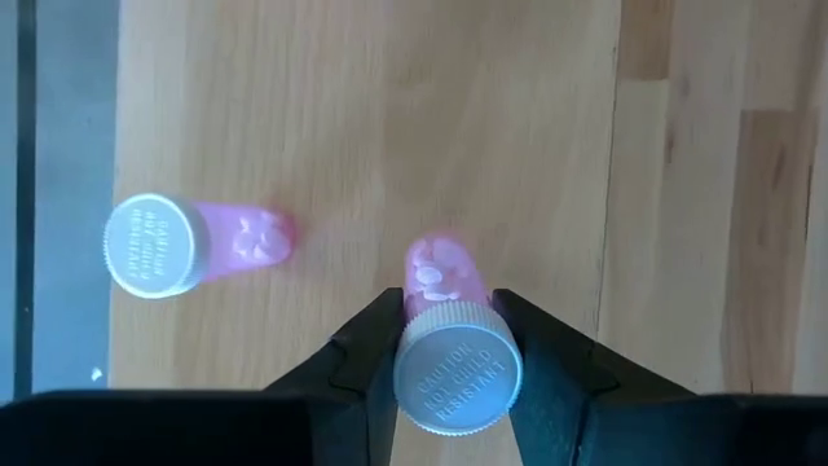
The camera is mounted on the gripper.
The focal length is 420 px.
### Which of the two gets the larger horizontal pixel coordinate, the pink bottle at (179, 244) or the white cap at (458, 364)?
The white cap.

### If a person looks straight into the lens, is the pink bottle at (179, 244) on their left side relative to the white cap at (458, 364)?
No.

